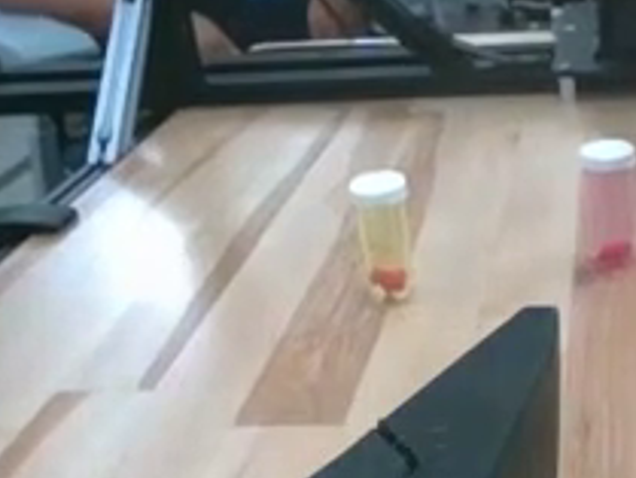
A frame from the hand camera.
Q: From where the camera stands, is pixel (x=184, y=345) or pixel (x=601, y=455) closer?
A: pixel (x=601, y=455)
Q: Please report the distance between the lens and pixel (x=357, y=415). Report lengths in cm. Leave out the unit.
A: 41.5
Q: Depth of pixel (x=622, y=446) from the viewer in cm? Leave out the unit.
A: 36.3
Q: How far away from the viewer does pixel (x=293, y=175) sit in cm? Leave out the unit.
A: 66.7
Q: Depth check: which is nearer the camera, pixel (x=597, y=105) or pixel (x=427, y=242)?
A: pixel (x=427, y=242)
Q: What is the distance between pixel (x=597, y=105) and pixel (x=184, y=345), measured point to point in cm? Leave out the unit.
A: 36.5
